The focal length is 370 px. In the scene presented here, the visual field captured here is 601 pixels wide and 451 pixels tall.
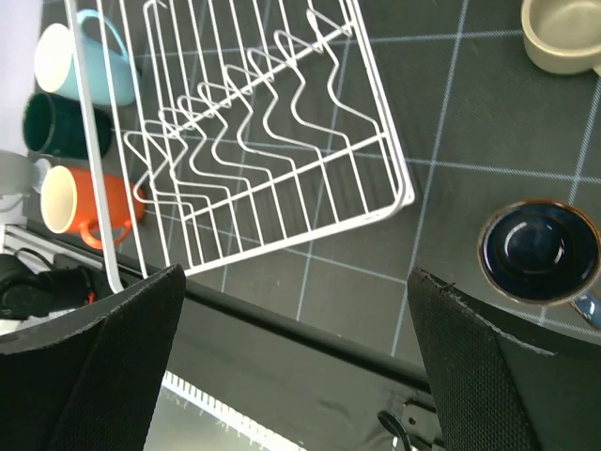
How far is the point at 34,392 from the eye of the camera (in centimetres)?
6.4

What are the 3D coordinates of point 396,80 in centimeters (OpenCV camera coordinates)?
(8.7, -13.2, 33.5)

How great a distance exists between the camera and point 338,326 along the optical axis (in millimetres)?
366

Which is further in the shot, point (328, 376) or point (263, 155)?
point (263, 155)

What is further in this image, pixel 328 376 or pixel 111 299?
pixel 328 376

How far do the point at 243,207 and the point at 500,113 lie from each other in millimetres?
271

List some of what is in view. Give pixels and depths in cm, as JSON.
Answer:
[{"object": "black bar", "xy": [310, 334], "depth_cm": 38.9}, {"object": "dark teal mug", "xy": [56, 127], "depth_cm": 49.9}, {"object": "navy mug", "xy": [540, 249], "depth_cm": 26.9}]

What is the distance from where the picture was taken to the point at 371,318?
34.8 cm

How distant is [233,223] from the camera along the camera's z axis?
0.43 metres

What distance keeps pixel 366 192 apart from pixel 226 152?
0.606 ft

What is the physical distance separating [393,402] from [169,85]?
18.21 inches

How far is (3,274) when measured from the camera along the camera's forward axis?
0.46 metres

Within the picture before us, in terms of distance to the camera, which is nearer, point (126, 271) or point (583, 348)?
point (583, 348)

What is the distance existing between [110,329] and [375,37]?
346mm

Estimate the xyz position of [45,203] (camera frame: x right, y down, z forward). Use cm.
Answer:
(-32.7, -2.8, 46.4)

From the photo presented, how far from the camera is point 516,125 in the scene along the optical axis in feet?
0.94

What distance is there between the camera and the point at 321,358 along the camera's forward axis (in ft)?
1.22

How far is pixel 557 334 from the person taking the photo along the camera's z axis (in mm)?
77
